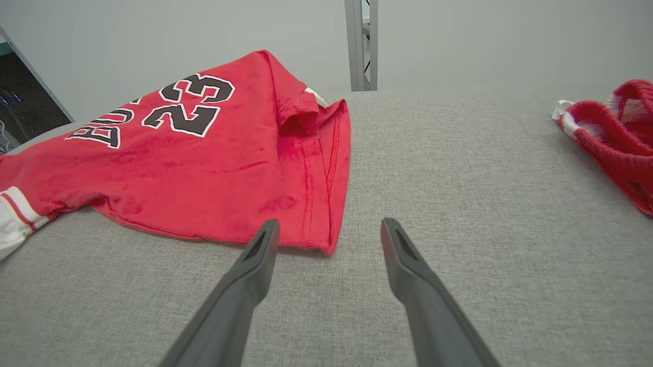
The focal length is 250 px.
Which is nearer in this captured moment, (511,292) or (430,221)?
(511,292)

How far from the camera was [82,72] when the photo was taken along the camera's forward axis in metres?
0.71

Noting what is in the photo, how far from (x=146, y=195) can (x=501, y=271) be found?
25.9cm

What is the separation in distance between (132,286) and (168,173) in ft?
0.34

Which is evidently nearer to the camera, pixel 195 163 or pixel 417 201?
pixel 417 201

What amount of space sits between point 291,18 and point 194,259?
1.959ft

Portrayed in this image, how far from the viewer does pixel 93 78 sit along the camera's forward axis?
72.2 centimetres

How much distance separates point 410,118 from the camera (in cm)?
26.8

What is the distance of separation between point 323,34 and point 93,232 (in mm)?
582

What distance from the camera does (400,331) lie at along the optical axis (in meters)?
0.12

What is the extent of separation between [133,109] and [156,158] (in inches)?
3.33

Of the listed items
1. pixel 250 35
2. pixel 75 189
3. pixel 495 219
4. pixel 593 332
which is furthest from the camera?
pixel 250 35

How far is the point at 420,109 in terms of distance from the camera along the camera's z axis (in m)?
0.28

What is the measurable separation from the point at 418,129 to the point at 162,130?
0.25 m

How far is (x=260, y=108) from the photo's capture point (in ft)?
0.76

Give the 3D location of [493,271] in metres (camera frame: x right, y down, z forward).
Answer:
(0.093, 0.038, 0.136)

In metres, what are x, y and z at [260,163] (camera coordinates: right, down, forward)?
(-0.049, -0.031, 0.191)

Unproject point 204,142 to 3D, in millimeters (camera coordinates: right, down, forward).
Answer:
(-112, -57, 234)

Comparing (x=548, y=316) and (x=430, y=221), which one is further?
(x=430, y=221)

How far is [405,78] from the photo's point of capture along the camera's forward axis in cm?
60.9

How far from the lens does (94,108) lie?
79.8 centimetres

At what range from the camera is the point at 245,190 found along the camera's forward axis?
0.594 feet

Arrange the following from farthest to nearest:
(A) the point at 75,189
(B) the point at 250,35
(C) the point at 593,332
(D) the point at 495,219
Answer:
(B) the point at 250,35, (A) the point at 75,189, (D) the point at 495,219, (C) the point at 593,332
